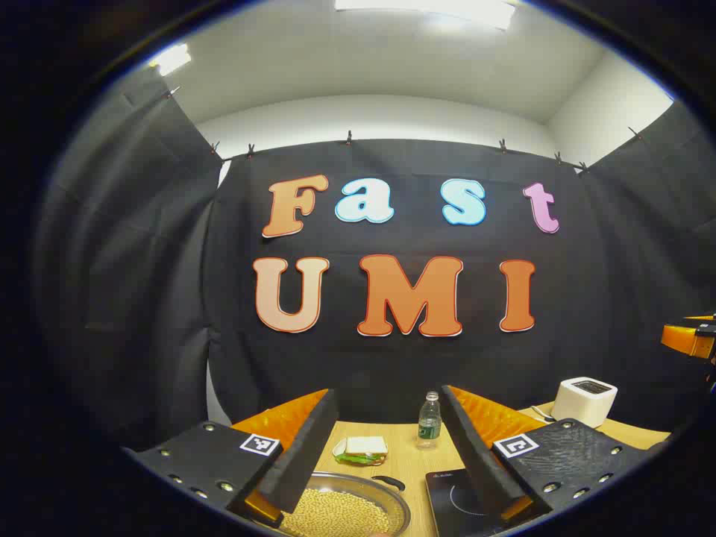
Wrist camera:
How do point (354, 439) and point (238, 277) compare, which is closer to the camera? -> Point (354, 439)
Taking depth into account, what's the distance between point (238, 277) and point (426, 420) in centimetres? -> 88.1 cm
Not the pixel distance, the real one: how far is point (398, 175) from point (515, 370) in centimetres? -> 92.3 cm
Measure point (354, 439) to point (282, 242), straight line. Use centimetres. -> 79.1 cm
